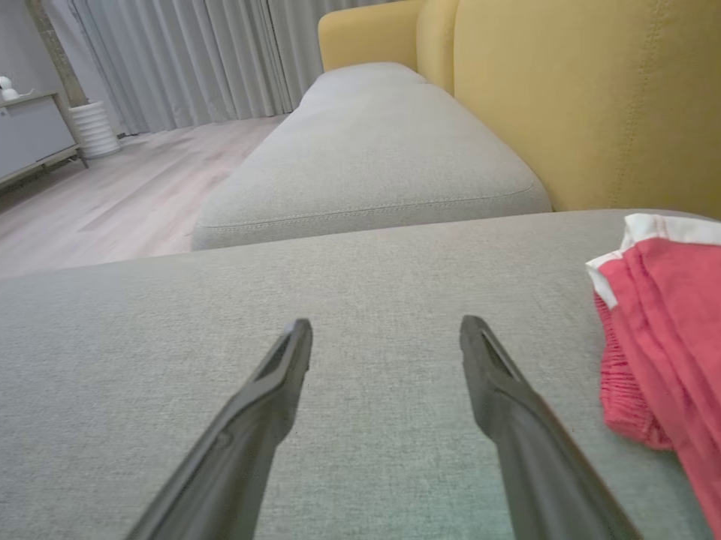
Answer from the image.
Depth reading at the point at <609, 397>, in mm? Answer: It's 157 mm away.
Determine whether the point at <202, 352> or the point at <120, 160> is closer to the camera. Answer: The closer one is the point at <202, 352>.
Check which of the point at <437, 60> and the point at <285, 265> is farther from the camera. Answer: The point at <437, 60>, it's more distant.
